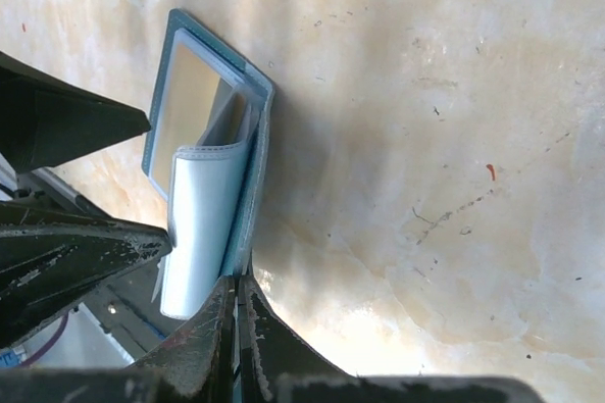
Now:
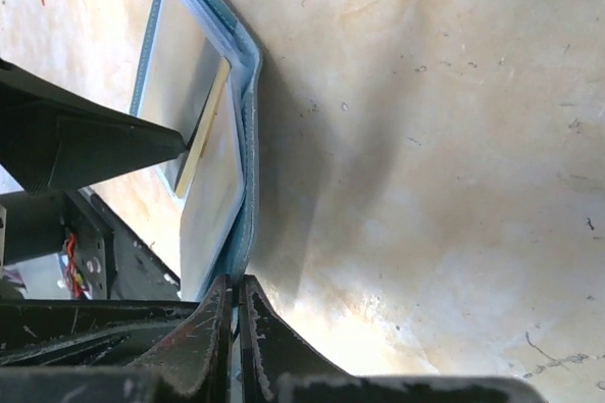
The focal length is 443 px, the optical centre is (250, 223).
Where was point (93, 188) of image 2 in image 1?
[77, 188]
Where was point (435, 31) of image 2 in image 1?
out of view
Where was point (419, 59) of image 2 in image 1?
[316, 16]
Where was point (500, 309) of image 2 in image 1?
[393, 194]
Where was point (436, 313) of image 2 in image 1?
[353, 213]
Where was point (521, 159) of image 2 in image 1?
[389, 75]
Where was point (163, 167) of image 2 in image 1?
[137, 150]
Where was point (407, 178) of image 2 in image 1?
[320, 109]
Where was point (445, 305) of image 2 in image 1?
[358, 204]
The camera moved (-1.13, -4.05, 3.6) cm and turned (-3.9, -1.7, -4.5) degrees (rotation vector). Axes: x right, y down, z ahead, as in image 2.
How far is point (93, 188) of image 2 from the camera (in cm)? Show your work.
Same point in image 1: (77, 188)
Lens distortion: small
With the camera's turn undone = (77, 188) rotated by (3.9, 1.7, 4.5) degrees = (95, 145)
Disparity in y = 145 - 188 = -43 px
Pixels from centre = 145 - 223 = -78 px
Depth = (focal length · move down - pixels from centre · move ahead) / disparity = (443 · (-4.05) - (-78) · 3.6) / (-43) = (-1794.15 - (-280.8)) / (-43) = -1513.35 / (-43) = 35.2 cm
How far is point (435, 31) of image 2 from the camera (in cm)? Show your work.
Same point in image 1: out of view, so can't triangulate
Depth by eye ≈ 11.7 cm
